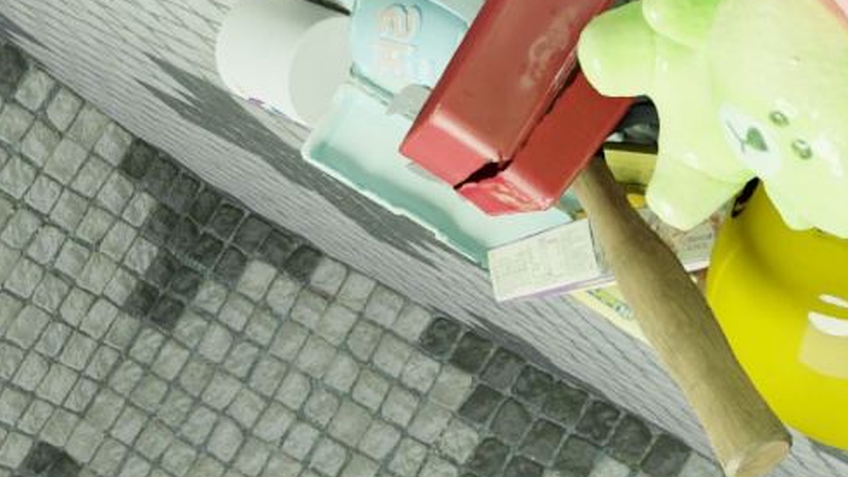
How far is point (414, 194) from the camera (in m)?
1.100
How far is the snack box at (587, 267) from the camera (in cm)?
104.9
